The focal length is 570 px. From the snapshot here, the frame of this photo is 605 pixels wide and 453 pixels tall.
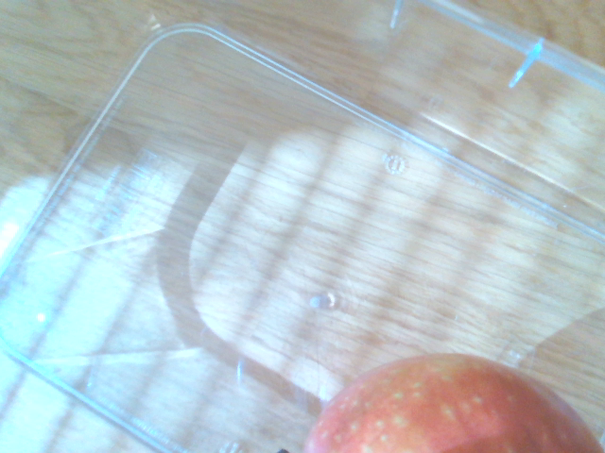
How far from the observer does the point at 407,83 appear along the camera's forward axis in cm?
22.7

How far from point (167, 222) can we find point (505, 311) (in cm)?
13.2

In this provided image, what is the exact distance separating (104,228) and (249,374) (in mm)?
79

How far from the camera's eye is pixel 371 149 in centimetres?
22.4

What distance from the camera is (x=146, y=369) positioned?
21.7 centimetres

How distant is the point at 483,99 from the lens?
0.225 meters

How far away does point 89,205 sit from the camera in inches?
8.89

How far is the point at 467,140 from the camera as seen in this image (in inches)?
8.78

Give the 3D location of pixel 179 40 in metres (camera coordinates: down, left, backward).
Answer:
(-0.074, 0.050, -0.234)

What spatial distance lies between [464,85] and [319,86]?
5.7 centimetres

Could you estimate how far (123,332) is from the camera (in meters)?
0.219

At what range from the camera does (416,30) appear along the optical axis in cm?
23.0

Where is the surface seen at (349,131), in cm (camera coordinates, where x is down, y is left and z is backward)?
(-3.5, -1.8, -22.5)

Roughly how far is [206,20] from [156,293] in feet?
0.366

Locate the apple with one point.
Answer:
(444, 406)
